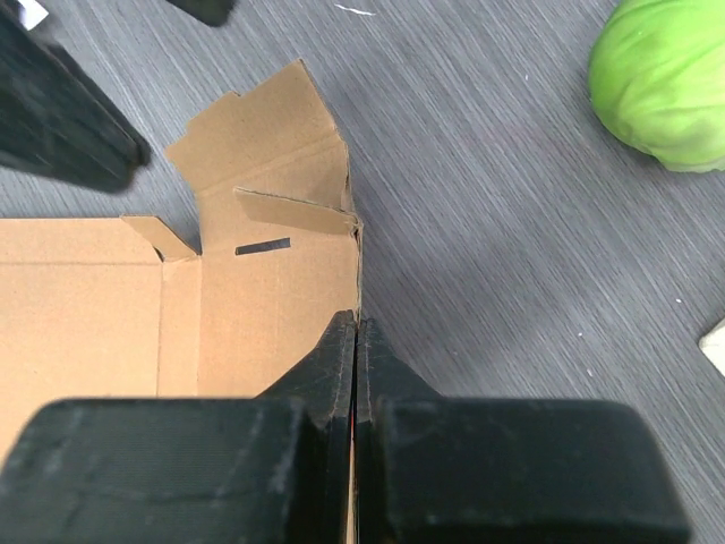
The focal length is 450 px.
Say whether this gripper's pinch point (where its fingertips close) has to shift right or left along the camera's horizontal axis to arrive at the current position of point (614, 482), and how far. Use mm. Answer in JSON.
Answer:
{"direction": "right", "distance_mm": 20}

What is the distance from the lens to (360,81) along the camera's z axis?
0.876ft

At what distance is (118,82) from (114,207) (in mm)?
81

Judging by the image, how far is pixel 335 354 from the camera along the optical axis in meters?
0.106

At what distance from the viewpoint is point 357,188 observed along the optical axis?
10.30 inches

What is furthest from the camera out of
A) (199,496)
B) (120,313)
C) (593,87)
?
(120,313)

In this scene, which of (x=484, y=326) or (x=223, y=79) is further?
(x=223, y=79)

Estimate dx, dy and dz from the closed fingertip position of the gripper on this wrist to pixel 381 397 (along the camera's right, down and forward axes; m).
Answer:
(0.006, 0.005, -0.069)

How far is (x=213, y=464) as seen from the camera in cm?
3.1

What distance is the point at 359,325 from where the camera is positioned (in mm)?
131

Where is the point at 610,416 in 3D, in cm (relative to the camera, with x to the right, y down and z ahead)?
(1.9, 1.1, 3.4)

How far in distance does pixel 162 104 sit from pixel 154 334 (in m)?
0.142

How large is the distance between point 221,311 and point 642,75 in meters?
0.232

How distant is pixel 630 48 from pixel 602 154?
0.070 metres

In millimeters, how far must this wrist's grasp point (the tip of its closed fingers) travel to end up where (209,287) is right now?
134

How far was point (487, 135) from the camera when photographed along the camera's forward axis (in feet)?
0.851

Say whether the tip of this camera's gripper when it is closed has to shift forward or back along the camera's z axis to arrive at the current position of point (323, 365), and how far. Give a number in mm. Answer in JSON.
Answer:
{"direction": "back", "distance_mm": 52}

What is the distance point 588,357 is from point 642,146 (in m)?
0.114

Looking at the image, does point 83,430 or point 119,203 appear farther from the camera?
point 119,203

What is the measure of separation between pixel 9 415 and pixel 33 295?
0.072 meters

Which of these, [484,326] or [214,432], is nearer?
[214,432]

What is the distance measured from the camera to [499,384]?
0.813 ft

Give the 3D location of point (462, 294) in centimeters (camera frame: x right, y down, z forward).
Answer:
(5.6, 1.3, 25.3)

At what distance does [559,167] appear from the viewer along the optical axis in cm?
25.5

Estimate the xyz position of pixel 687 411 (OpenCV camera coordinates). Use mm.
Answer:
(177, 77, 240)

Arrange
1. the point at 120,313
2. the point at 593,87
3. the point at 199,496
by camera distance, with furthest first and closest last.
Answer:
the point at 120,313, the point at 593,87, the point at 199,496

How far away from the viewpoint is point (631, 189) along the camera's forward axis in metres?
0.252
